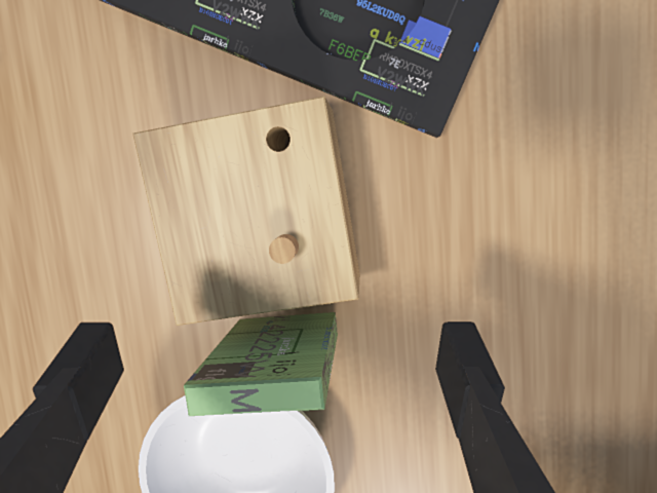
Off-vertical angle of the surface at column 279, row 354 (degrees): 0
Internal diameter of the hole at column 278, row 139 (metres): 0.008
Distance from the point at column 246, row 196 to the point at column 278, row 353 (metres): 0.054
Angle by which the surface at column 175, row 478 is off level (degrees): 54
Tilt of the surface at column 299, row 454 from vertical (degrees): 65
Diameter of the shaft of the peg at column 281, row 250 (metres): 0.009
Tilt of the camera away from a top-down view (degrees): 10
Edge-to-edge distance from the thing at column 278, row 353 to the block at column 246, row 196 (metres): 0.011
